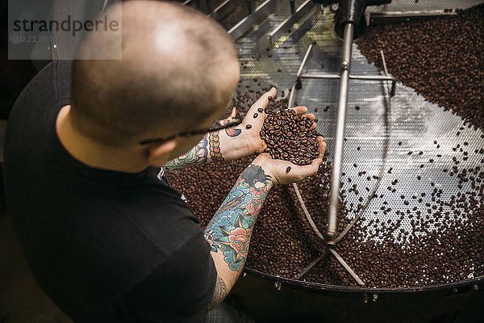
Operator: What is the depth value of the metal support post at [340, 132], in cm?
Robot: 117.0
